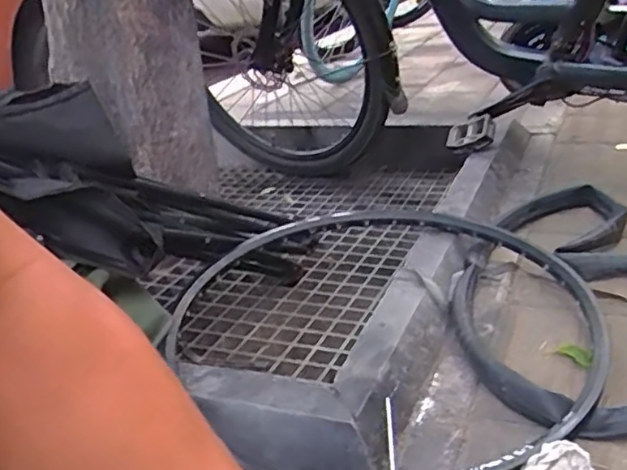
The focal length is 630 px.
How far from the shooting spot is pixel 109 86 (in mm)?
1195

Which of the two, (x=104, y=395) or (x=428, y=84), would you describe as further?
(x=428, y=84)

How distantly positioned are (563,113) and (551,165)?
41.4cm

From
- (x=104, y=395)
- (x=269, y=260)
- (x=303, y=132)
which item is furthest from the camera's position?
(x=303, y=132)

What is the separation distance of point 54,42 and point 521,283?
91.9 centimetres

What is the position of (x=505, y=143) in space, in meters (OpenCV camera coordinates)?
(0.426, -0.202, 1.363)

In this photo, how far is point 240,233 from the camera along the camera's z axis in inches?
39.58

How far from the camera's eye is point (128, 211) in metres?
0.79

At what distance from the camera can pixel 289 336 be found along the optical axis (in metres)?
0.99

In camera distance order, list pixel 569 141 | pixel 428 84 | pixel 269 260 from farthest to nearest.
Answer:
pixel 428 84, pixel 569 141, pixel 269 260

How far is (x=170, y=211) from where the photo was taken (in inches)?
37.28

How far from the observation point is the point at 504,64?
1.38m

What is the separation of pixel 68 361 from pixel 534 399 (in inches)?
20.61

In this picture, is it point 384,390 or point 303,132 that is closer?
point 384,390

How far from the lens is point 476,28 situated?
4.288 ft

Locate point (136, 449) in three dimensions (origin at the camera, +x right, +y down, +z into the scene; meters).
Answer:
(-0.082, 0.101, 0.298)

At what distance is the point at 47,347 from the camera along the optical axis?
291 mm

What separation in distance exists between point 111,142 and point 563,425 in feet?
2.04

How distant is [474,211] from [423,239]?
0.433 feet

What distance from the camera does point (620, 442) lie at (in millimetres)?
611

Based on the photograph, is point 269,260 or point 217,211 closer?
point 217,211

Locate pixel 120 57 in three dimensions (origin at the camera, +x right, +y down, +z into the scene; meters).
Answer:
(-0.333, -0.306, 1.168)

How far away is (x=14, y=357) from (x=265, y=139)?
1.46m
